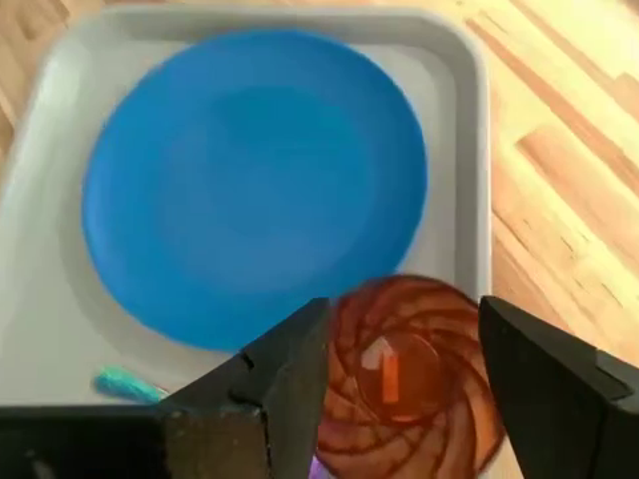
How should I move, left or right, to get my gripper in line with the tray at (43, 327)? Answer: Left.
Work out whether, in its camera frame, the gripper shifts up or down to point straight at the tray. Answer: Down.
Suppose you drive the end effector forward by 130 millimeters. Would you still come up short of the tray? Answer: Yes.
